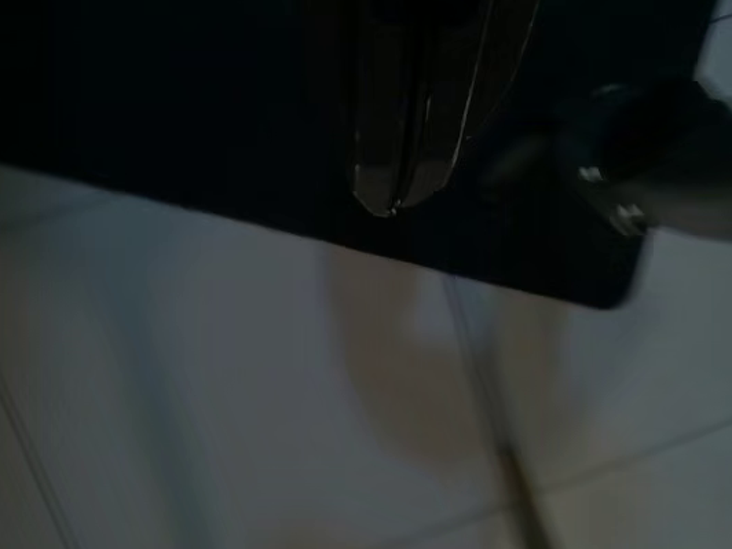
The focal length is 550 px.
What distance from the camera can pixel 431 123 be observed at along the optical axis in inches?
3.11

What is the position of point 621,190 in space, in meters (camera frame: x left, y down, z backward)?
(-0.193, -0.064, -0.415)

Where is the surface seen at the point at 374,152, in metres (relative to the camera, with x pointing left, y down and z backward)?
(-0.001, -0.019, -0.085)

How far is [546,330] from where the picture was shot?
29.51 inches

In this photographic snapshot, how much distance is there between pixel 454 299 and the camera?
0.728 meters

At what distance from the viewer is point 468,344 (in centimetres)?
74.3

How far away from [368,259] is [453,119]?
634mm

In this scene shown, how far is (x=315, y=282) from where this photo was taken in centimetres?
71.0

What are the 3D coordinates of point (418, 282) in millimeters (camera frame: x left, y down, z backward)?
(-70, 10, -721)

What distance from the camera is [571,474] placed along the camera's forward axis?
0.806m

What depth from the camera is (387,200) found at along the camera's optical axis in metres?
0.097

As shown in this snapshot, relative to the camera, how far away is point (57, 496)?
28.65 inches

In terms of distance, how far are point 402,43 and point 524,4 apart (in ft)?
0.052

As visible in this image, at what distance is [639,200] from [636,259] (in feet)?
1.258

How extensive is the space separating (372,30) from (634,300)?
0.788 metres

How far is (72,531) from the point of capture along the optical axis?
0.737 m
